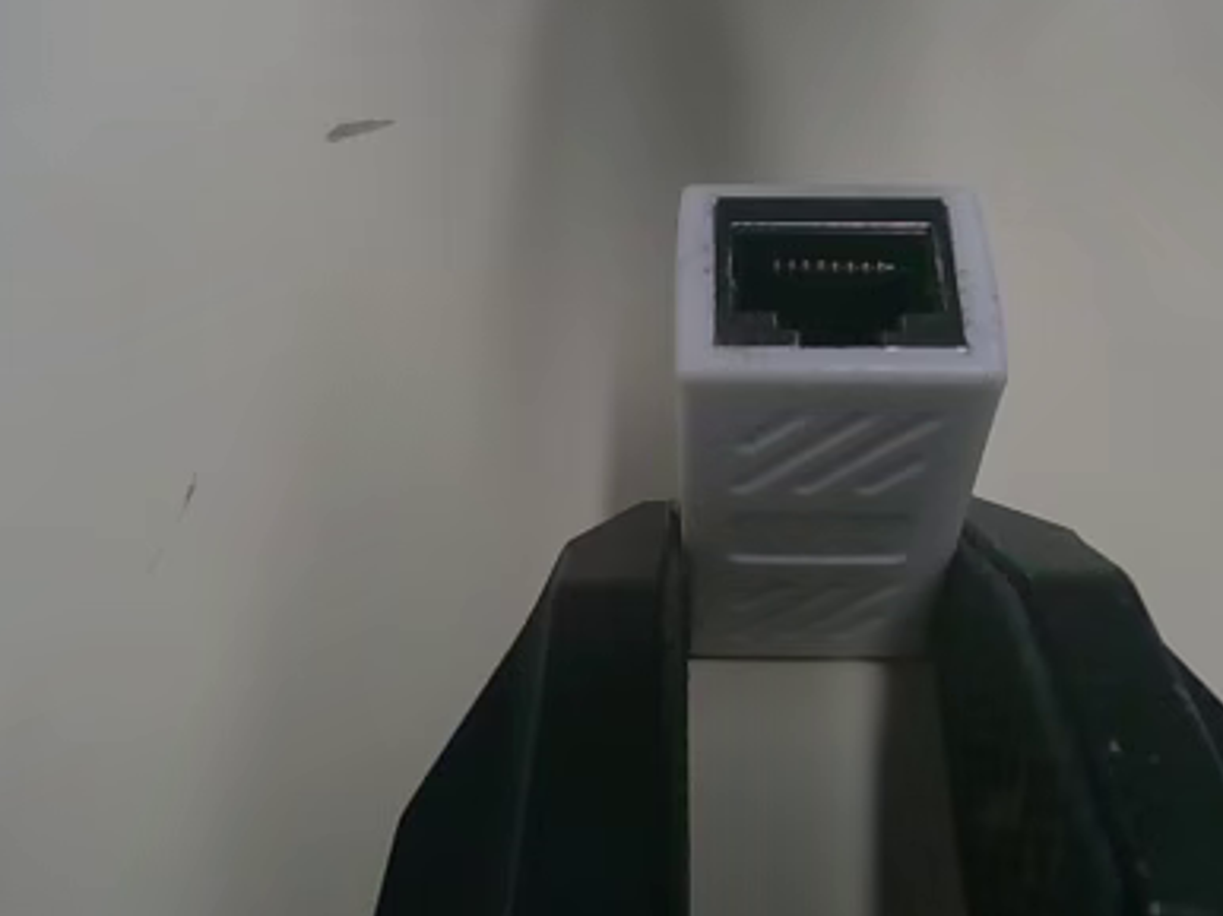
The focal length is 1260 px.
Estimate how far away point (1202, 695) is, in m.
0.07
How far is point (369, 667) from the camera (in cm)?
10.5
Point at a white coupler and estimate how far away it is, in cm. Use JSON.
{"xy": [831, 404], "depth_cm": 7.7}
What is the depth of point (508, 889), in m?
0.06
